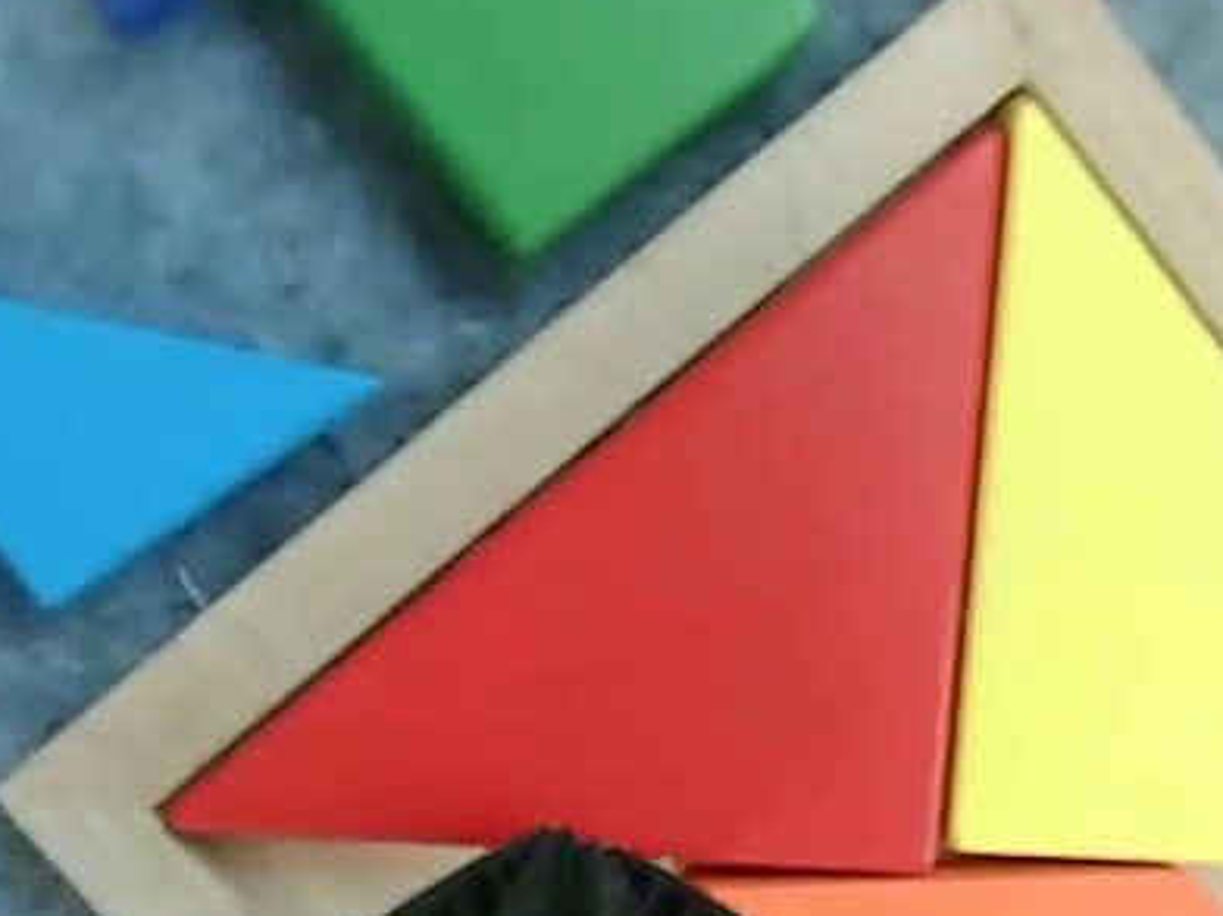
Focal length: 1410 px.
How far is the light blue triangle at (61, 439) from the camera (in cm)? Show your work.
Actual size ≈ 2.4 cm
Endpoints: (30, 592), (87, 317)
Size in pixels = √((87 - 30)² + (592 - 317)²) = 281 px
Distance = focal length × actual size / size in pixels = 1410 × 2.4 / 281 = 12.0 cm
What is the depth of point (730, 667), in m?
0.13
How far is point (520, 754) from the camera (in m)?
0.12
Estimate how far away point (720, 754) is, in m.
0.13
